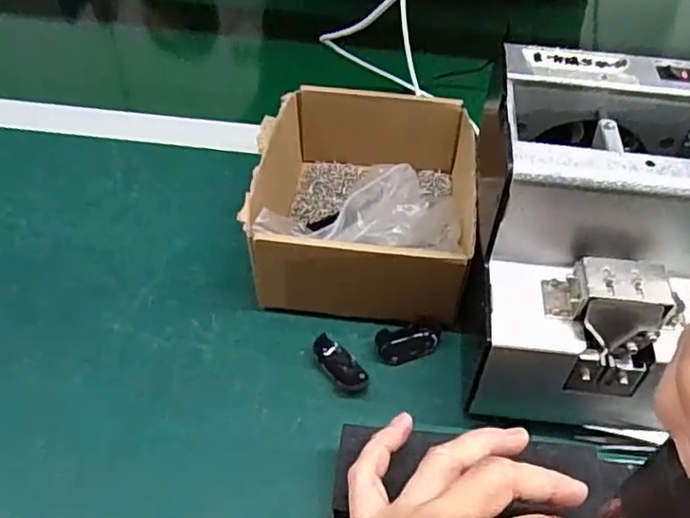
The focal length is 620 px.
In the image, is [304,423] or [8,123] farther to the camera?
[8,123]

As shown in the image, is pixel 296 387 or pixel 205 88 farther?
pixel 205 88

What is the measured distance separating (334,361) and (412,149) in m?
0.208

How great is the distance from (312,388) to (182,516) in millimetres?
102

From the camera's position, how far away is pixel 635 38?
1089 mm

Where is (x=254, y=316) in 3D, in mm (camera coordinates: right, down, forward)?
(-62, 39, 428)

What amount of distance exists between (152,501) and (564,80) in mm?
330

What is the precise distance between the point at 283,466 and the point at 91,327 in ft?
0.553

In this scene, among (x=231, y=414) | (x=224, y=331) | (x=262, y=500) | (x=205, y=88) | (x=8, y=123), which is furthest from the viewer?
(x=205, y=88)

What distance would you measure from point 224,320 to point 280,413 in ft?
0.267

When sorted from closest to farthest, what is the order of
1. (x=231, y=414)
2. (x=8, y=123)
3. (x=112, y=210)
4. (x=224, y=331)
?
(x=231, y=414)
(x=224, y=331)
(x=112, y=210)
(x=8, y=123)

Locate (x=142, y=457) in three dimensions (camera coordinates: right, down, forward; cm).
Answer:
(-11.5, 11.3, 36.0)

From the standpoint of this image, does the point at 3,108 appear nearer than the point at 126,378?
No

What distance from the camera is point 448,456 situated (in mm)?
280

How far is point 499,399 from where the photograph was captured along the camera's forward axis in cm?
36.5

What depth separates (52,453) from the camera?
0.368 metres

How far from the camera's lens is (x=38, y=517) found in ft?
1.115

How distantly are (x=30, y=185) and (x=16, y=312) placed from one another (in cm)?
14.1

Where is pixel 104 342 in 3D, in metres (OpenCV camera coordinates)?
(-0.157, 0.055, 0.416)

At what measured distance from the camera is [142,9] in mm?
1437

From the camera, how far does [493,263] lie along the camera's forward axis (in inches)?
13.53

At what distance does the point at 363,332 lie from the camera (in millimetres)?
418

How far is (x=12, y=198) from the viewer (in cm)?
51.9
